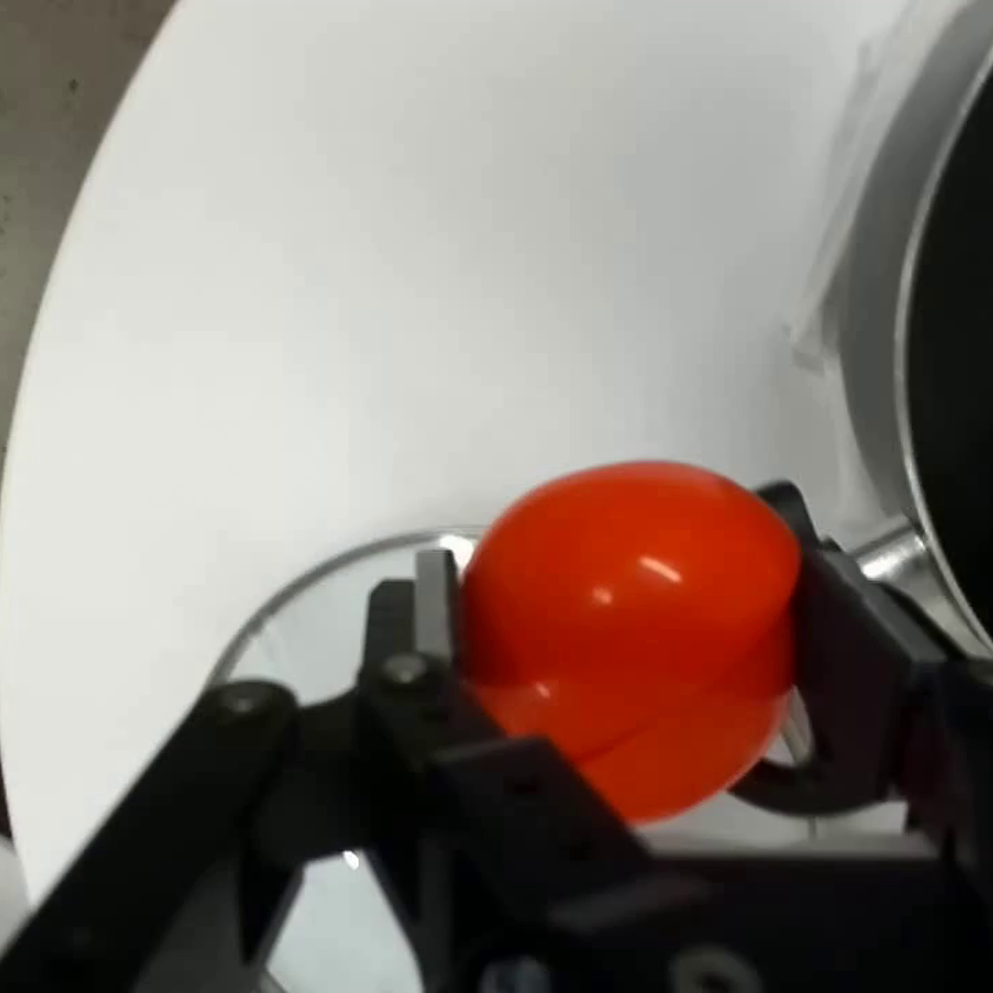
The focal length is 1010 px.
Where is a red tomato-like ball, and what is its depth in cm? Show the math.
Location: (630, 621)
Edges: (502, 516), (775, 723)
Size in pixels = sqrt((775 - 502)**2 + (723 - 516)**2) = 343 px
Physical size ~ 5.3 cm
Distance = focal length * physical size / size in pixels = 1010 * 5.3 / 343 = 15.6 cm
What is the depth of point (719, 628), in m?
0.149
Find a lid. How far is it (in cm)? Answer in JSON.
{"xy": [305, 621], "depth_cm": 39.6}
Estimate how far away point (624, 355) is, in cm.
35.0
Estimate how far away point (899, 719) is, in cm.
13.2
